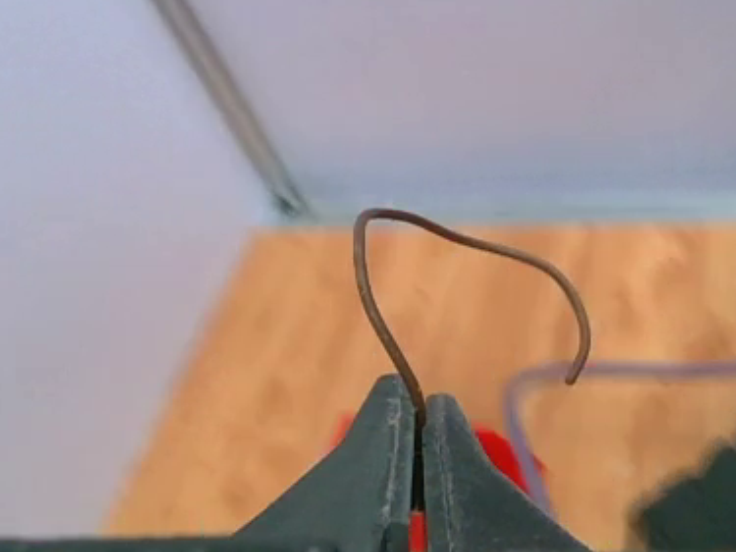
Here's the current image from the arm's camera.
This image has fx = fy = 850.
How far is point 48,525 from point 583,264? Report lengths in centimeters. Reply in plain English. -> My estimate is 60.5 cm.
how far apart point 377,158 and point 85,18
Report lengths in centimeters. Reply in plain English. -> I'd say 37.0 cm.
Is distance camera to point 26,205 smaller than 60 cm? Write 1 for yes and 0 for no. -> 0
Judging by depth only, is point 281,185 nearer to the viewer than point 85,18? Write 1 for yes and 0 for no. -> 0
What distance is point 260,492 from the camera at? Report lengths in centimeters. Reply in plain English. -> Maybe 84.8 cm.
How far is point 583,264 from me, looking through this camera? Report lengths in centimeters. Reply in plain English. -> I'd say 88.7 cm.
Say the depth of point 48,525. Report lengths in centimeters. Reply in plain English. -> About 85.4 cm from the camera.
